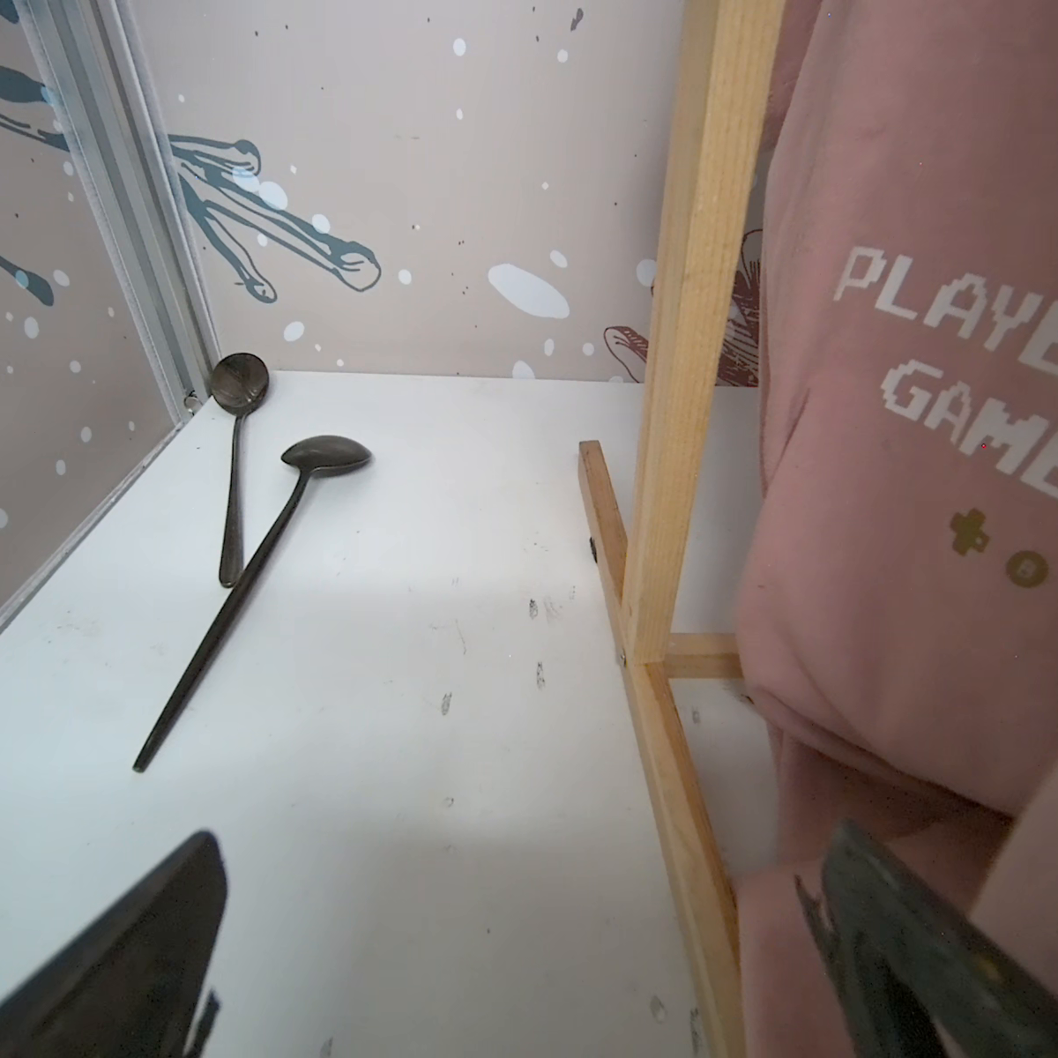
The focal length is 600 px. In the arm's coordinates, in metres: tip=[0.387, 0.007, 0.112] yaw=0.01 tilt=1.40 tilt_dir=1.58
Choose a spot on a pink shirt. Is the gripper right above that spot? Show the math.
Pink shirt: at (957, 458)
Where the gripper would land: (512, 1056)
Gap right in the image ≈ 0.106 m
Gap up in the image ≈ 0.075 m
Image right, in the arm's axes = (cos(yaw), sin(yaw)) = (cos(0.01), sin(0.01)) = (1.000, 0.010)
Image up, in the arm's axes = (-sin(yaw), cos(yaw)) = (-0.010, 1.000)
Move = gap right × image right + gap up × image up = 0.106 × (1.000, 0.010) + 0.075 × (-0.010, 1.000) = (0.105, 0.076) m
Goal = tip + move = (0.387, 0.007) + (0.105, 0.076) = (0.492, 0.083) m
Length of the move = √(0.105² + 0.076²) = 0.130 m
Lined up (within 0.02 m)? 0.130 ≥ 0.02, so no
